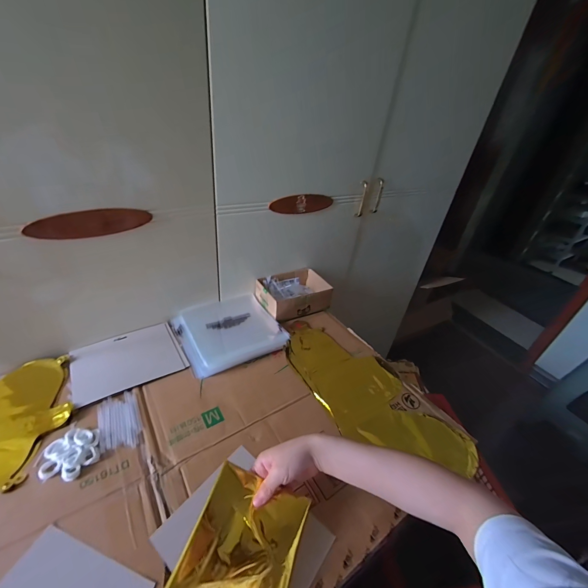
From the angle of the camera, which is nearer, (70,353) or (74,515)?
(74,515)

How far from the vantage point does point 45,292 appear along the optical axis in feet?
1.882

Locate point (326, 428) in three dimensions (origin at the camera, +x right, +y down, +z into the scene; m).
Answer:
(0.062, 0.252, 0.543)

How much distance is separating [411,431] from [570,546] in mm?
2323

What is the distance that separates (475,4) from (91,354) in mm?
1499

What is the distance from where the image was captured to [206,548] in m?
0.347

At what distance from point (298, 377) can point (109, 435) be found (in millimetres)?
354

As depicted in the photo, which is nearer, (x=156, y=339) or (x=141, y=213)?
(x=141, y=213)

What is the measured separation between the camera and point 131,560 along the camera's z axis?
0.363 meters

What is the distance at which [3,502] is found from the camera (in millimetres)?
395

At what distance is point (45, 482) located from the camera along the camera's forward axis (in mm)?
419

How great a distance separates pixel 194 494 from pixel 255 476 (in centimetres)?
10.9

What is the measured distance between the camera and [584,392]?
1742 millimetres

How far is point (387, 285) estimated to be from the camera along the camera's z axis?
126.8 centimetres

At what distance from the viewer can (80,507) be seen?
0.400m

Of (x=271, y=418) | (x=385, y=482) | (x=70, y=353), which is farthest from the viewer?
(x=70, y=353)

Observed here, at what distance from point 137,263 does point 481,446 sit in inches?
95.02

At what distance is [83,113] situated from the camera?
1.877 feet

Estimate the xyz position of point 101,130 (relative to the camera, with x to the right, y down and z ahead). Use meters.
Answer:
(-0.394, -0.335, 0.592)

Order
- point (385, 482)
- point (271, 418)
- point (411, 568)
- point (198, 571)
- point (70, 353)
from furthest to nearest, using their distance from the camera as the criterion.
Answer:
point (411, 568), point (70, 353), point (271, 418), point (385, 482), point (198, 571)

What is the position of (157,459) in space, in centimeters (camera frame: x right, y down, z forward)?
(-21.9, 26.6, 46.3)

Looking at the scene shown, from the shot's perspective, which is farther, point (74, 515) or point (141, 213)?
point (141, 213)

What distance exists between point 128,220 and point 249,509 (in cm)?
52.9
